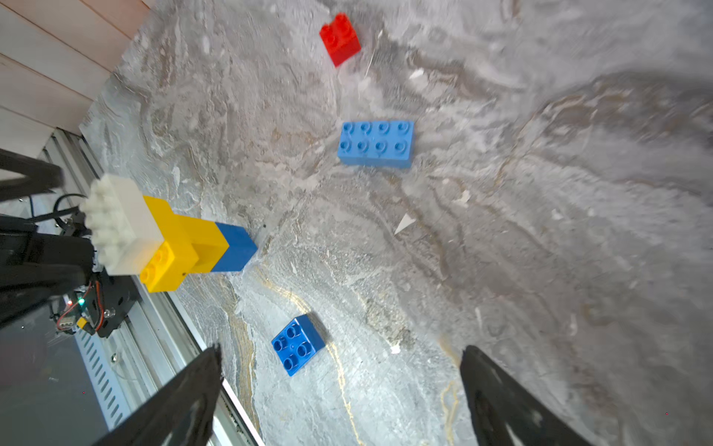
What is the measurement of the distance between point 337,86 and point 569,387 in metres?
0.30

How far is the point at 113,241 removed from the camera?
0.16 m

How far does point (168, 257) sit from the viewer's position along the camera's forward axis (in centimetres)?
16.9

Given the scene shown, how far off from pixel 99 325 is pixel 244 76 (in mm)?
347

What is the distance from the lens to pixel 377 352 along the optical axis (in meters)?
0.20

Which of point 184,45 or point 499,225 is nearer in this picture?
point 499,225

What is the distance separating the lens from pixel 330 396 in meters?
0.21

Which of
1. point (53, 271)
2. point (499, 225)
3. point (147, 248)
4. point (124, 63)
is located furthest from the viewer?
point (124, 63)

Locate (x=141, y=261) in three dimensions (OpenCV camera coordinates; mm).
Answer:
(-136, 26, 169)

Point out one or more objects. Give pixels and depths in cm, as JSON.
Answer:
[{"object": "small blue square", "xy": [297, 345], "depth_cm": 21.3}]

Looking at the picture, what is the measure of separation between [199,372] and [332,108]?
243 millimetres

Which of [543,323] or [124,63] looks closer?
[543,323]

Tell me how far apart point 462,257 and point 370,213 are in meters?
0.08

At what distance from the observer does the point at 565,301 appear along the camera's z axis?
0.17m

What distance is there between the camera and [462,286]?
7.58 inches

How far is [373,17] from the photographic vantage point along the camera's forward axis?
0.873 feet

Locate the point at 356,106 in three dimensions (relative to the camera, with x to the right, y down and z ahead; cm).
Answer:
(1.4, -10.8, 25.3)

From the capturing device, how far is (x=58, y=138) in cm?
46.3
